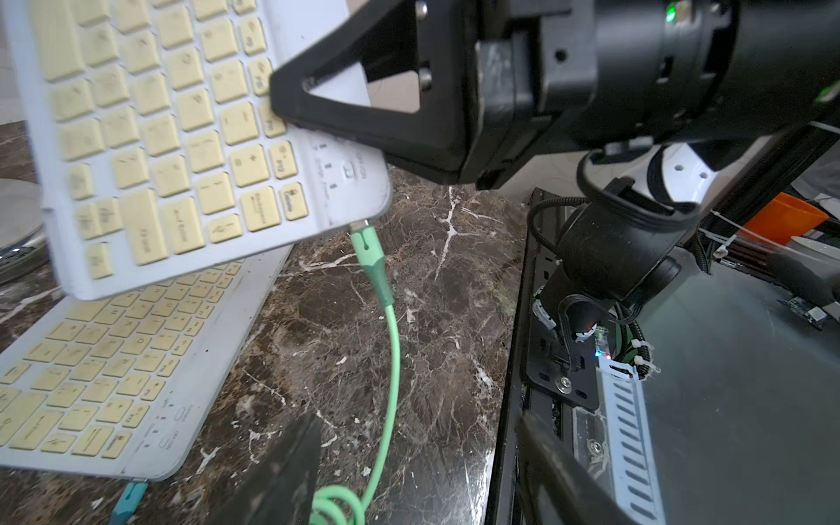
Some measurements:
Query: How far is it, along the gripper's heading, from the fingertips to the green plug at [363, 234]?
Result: 4.9 centimetres
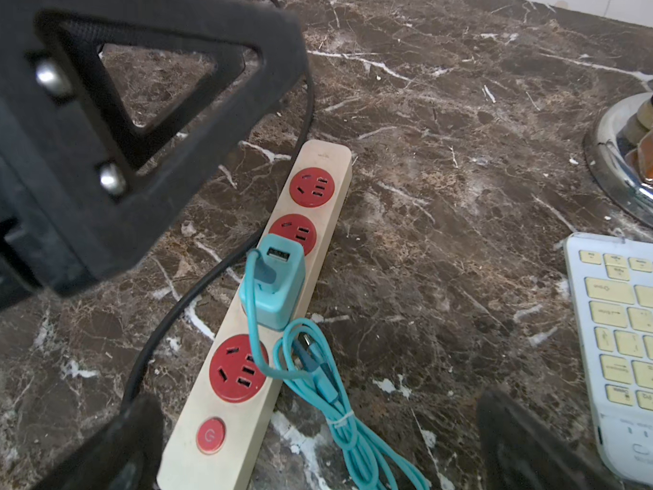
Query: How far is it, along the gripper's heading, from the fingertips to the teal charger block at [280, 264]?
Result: 8.4 centimetres
